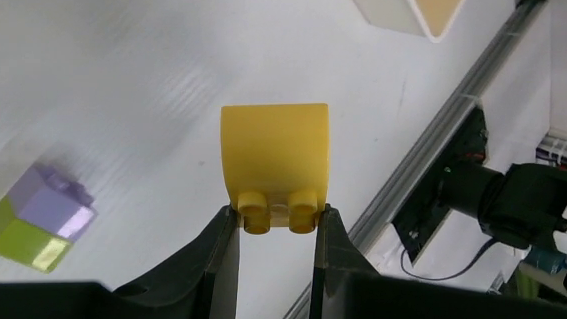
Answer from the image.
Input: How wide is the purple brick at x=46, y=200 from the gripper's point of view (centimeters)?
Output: 2.9 cm
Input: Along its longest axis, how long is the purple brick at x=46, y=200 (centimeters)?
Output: 4.2 cm
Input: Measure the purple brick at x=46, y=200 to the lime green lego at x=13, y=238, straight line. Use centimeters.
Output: 2.2 cm
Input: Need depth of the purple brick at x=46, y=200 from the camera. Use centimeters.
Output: 18.6 cm
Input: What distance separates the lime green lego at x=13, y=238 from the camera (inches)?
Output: 7.2 in
